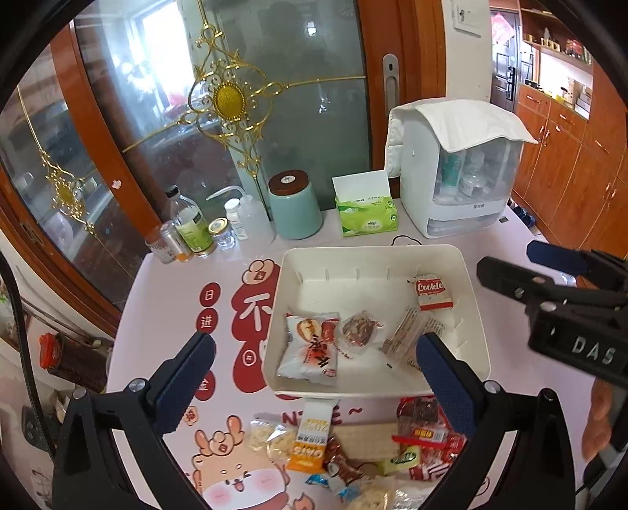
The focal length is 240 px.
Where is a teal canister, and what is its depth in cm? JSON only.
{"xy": [297, 216], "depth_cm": 49.5}
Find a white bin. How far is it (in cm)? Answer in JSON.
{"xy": [345, 280], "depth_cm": 45.2}
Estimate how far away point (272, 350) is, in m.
0.32
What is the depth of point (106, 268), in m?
0.71
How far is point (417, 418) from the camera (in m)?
0.26
